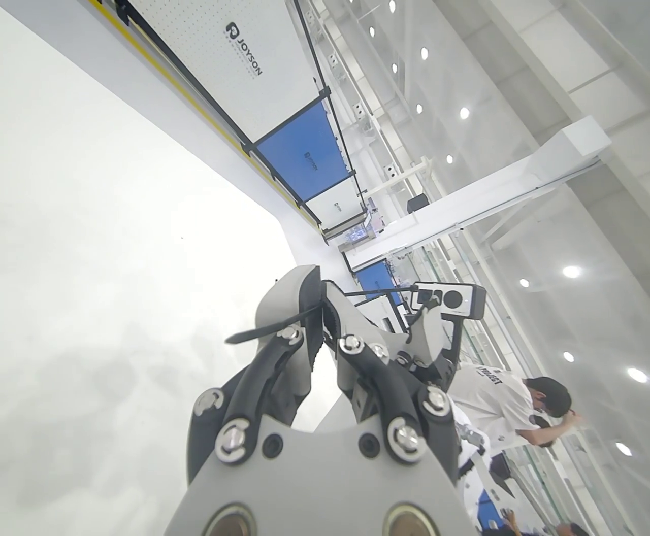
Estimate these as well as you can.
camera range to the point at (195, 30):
48.6 in.
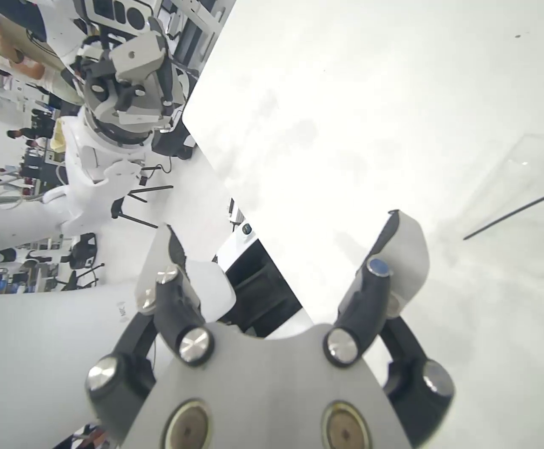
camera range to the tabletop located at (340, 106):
11.1 in.
